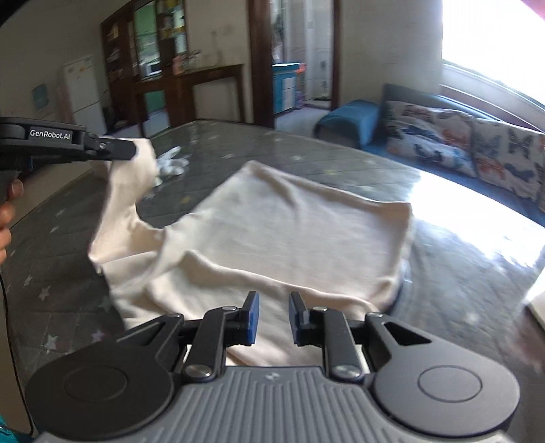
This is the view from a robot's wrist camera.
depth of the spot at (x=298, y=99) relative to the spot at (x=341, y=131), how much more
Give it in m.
~2.21m

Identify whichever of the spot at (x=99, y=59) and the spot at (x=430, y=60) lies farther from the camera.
the spot at (x=99, y=59)

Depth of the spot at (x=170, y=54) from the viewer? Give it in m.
~2.45m

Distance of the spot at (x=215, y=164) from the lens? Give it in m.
~0.47m

